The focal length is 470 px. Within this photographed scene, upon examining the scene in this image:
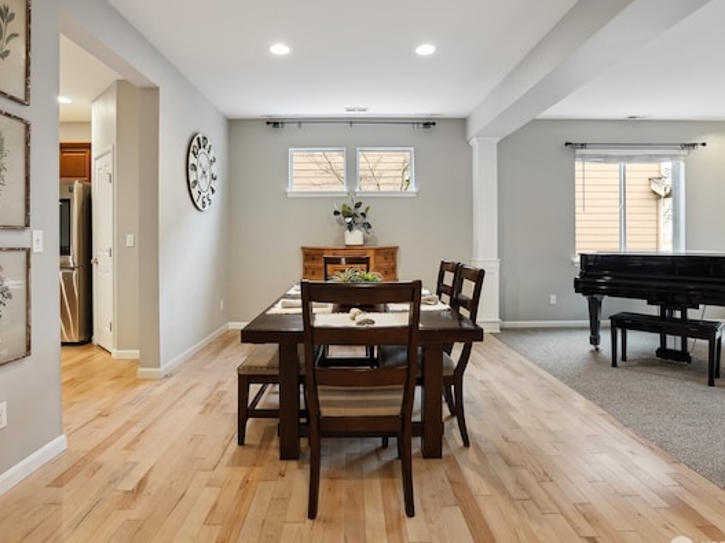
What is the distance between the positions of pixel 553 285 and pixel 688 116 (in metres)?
2.61

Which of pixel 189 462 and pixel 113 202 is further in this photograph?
pixel 113 202

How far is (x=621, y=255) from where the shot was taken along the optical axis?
4.37 metres

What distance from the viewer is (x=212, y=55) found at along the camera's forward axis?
3914 millimetres

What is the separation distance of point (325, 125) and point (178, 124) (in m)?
2.22

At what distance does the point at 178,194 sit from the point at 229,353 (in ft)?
5.20

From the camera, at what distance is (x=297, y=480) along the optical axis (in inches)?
83.2

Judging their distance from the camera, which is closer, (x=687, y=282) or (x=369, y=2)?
(x=369, y=2)

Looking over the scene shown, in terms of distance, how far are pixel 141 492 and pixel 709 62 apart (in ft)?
17.5

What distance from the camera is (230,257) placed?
6.01 m

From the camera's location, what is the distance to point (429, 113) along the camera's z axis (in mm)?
5730

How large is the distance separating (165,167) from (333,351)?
87.1 inches

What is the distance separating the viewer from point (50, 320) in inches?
92.7

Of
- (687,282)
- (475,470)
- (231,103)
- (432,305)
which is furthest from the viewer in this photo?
(231,103)

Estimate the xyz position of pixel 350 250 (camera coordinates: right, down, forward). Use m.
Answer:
(-0.15, -0.25, 5.69)

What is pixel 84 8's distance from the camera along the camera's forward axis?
2.70 metres

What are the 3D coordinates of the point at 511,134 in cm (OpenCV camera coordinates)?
(181, -168, 583)

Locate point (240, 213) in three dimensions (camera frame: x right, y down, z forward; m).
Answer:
(-1.56, -0.73, 6.00)

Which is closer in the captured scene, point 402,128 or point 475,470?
point 475,470

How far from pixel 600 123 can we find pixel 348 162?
3.23m

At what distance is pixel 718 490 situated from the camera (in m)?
2.06

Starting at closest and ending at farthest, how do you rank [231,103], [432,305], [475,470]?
[475,470], [432,305], [231,103]

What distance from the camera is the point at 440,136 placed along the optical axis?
6.02m
